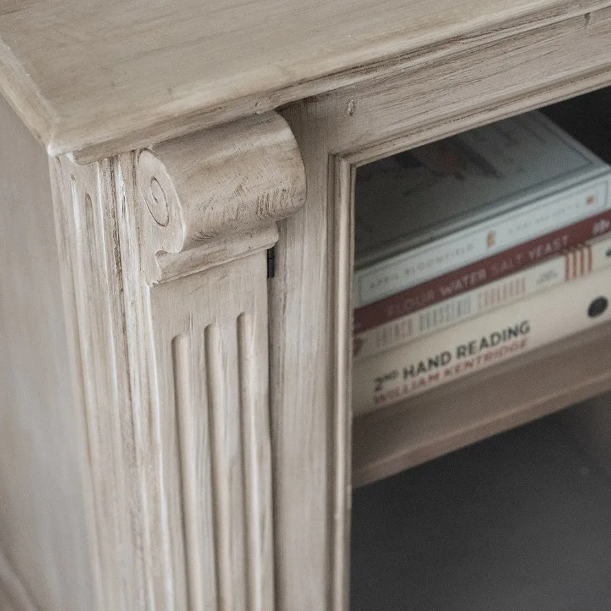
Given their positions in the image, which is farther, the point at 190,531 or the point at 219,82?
the point at 190,531

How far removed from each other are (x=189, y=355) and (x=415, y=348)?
7.2 inches

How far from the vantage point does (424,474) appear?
0.81 m

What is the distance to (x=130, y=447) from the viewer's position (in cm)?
67

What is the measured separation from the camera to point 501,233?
2.57ft

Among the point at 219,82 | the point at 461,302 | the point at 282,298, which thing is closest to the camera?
the point at 219,82

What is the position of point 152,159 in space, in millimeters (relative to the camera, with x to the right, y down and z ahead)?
(-58, -55, 565)

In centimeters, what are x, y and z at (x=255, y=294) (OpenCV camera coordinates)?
(-2, 0, 64)

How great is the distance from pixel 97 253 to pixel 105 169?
0.05 metres

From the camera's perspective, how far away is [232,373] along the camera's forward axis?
66 cm

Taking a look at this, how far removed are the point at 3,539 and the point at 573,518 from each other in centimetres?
41

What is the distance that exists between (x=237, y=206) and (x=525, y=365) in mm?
302

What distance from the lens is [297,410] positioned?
2.30ft

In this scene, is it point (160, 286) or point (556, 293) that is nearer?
point (160, 286)

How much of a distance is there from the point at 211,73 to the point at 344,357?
7.7 inches

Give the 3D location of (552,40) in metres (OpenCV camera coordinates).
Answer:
(0.11, -0.12, 0.66)

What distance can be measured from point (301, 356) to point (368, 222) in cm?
7

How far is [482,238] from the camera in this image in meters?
0.78

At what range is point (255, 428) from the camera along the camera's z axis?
0.68 m

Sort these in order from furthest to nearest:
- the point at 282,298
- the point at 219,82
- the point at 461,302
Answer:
the point at 461,302
the point at 282,298
the point at 219,82

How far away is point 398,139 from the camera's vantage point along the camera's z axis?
2.13 ft

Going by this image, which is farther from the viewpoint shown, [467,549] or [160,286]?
[467,549]

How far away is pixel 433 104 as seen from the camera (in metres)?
0.64
